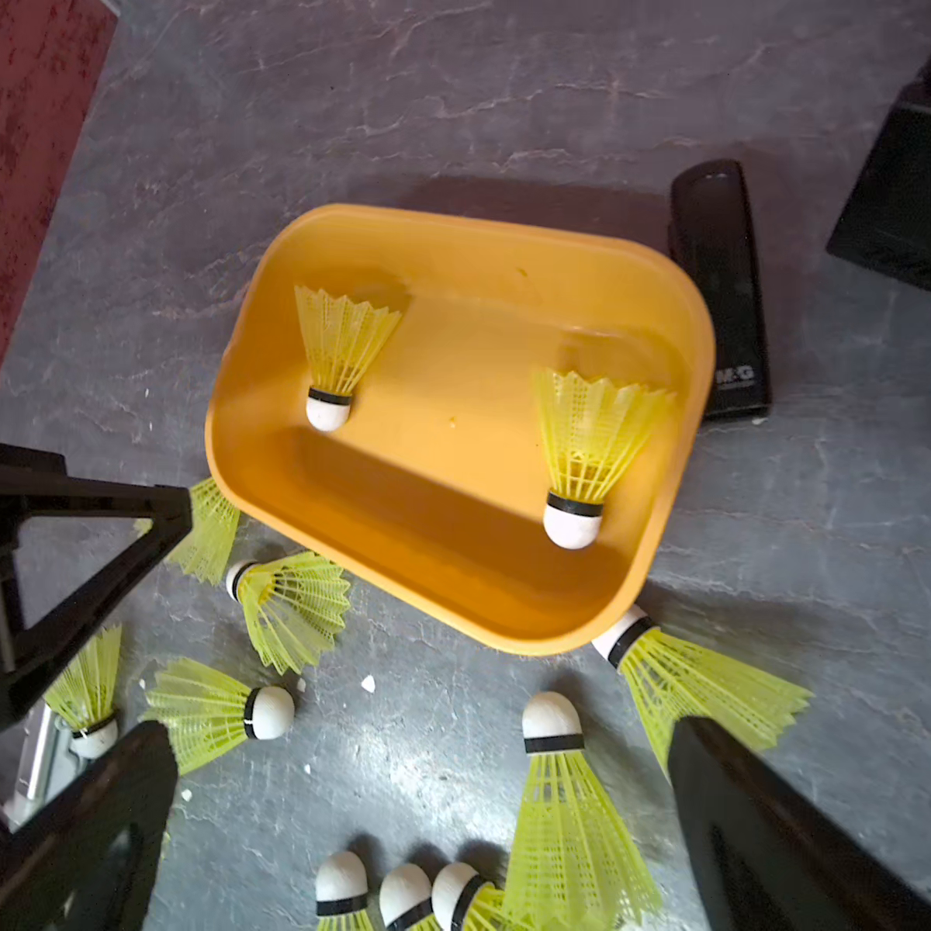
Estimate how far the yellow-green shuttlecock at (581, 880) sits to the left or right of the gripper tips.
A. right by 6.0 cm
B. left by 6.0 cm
A. right by 6.0 cm
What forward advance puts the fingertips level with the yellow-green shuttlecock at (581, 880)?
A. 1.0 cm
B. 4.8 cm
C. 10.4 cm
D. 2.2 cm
B. 4.8 cm
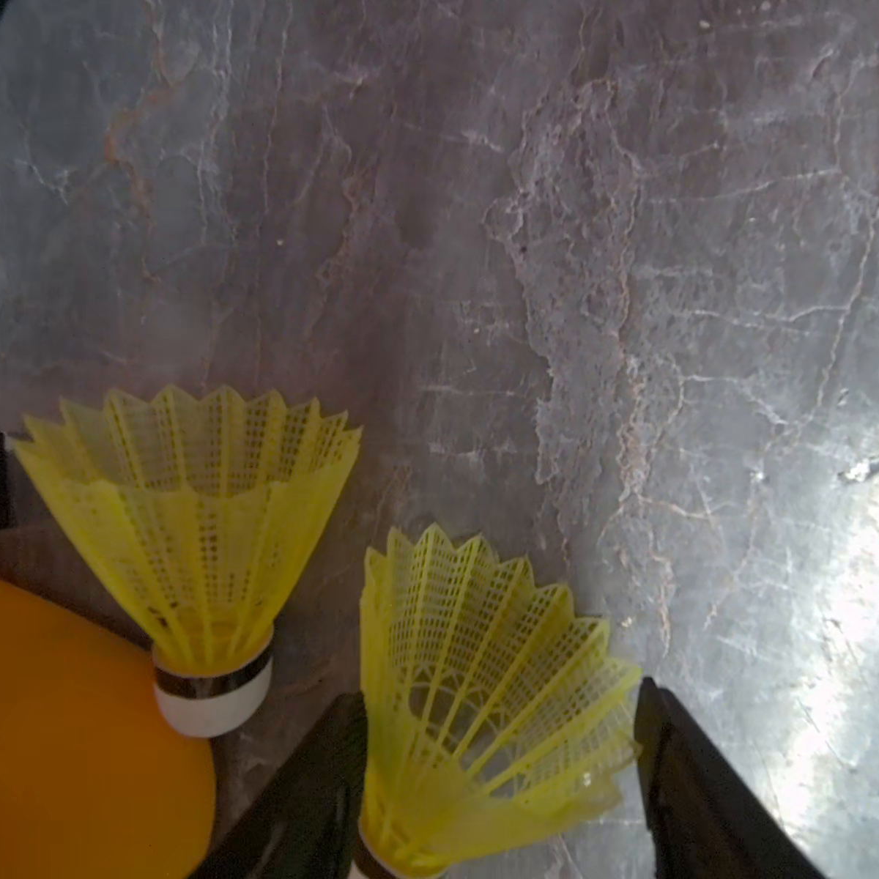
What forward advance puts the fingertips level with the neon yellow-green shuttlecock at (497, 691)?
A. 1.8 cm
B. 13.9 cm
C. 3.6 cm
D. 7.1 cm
A. 1.8 cm
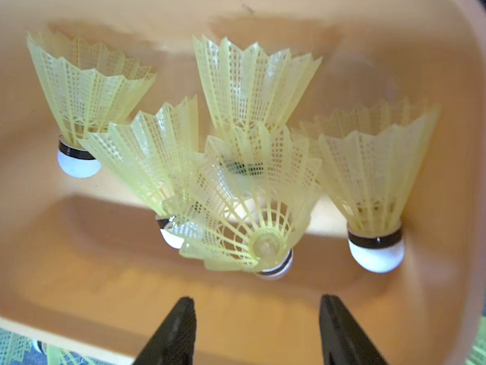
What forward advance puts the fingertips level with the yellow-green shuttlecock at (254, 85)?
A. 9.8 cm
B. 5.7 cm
B. 5.7 cm
